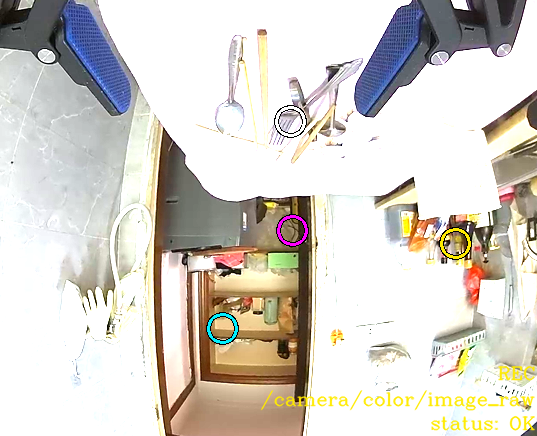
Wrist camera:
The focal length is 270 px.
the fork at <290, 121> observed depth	12.8 inches.
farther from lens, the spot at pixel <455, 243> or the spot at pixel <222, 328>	The spot at pixel <222, 328>.
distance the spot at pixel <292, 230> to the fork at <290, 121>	77.9 inches.
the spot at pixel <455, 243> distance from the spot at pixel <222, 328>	78.6 inches.
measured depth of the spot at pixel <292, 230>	89.9 inches.
